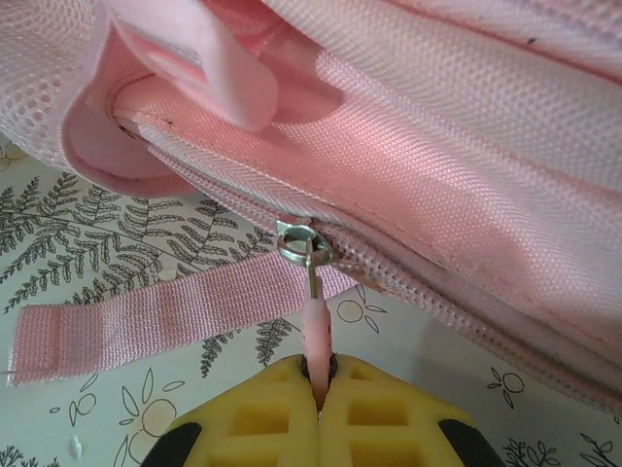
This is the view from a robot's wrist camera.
distance from the loose pink strap at pixel (147, 326) to the metal slider at pixel (293, 238) is roughly 7.1cm
distance from the spot at pixel (161, 246) to the spot at pixel (57, 301) is roughly 4.1cm
distance from the spot at pixel (348, 326) to the spot at pixel (73, 311) is roughly 9.6cm
distance from the spot at pixel (293, 245) to the spot at pixel (255, 356) is roughly 4.8cm
Ranking the spot at pixel (293, 245) and the loose pink strap at pixel (147, 326) by depth, the farther comes out as the loose pink strap at pixel (147, 326).
Along the camera's viewing axis, the metal slider at pixel (293, 238) is 9.1cm out.
